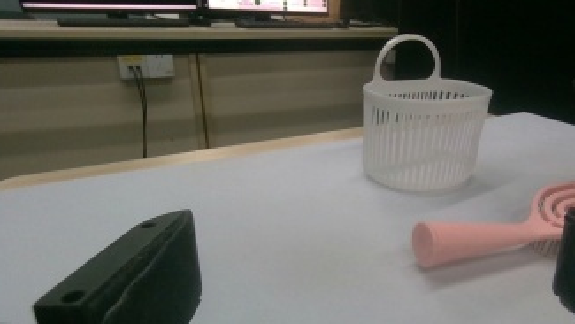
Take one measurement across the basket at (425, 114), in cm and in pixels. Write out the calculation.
Actual span ≈ 11.8 cm
Opposite edges: (365, 102), (480, 129)
Apparent span = sqrt((480 - 365)^2 + (129 - 102)^2) = 118 px
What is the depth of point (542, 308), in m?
0.243
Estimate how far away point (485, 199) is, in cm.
38.0
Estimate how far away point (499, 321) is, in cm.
23.2
